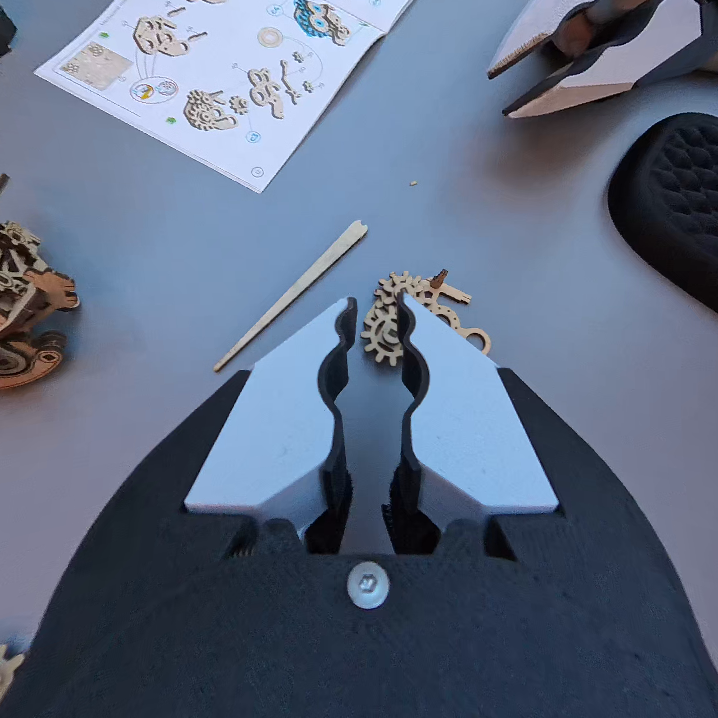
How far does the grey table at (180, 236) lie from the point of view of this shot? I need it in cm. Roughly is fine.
18 centimetres
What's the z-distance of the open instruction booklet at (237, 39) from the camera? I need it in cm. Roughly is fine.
21 centimetres
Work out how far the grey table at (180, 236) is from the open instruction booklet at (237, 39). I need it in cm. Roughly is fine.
14 centimetres
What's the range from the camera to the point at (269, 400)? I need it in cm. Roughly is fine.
9 centimetres
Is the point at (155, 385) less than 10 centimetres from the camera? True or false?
False
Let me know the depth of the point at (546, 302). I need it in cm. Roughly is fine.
19 centimetres
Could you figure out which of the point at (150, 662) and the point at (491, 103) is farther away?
The point at (491, 103)
